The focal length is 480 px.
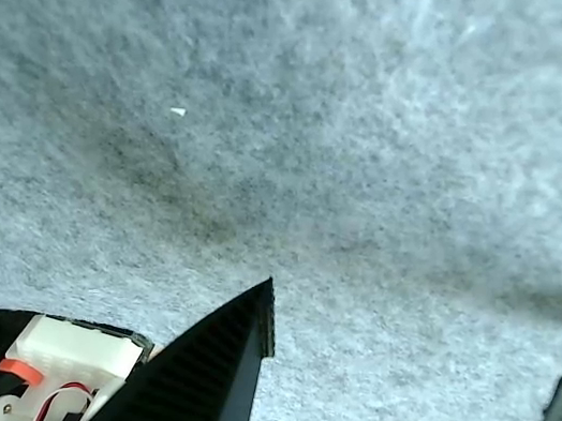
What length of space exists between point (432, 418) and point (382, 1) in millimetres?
160

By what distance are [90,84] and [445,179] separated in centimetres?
7.8

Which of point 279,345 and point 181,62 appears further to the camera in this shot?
point 279,345

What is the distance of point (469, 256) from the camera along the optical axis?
107mm

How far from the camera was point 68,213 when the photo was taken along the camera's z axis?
15.5 cm

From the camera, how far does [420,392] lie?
167 millimetres

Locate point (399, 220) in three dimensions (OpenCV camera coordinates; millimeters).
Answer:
(26, 2, 106)

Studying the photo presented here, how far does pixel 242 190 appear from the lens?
0.384ft

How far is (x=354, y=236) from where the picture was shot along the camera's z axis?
0.115 m

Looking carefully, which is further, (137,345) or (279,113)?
(137,345)

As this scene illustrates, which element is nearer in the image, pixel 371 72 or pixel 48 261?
pixel 371 72

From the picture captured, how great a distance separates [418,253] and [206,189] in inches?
2.13

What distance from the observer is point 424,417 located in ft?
0.598

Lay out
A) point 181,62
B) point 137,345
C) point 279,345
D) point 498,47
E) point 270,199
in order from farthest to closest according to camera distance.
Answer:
point 137,345 → point 279,345 → point 270,199 → point 181,62 → point 498,47

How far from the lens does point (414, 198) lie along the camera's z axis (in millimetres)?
99

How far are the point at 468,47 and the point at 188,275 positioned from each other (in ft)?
0.371

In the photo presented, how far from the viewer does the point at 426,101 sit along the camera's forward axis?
8.3 centimetres

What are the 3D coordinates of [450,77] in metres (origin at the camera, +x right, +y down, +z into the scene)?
(0.027, -0.021, 0.078)

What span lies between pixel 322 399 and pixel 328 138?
5.58 inches

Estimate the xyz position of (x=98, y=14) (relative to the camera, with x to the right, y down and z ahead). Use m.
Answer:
(-0.034, -0.037, 0.094)

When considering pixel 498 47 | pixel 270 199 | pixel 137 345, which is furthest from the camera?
pixel 137 345

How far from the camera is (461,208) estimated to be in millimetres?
97

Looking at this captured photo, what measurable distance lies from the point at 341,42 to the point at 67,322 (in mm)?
198
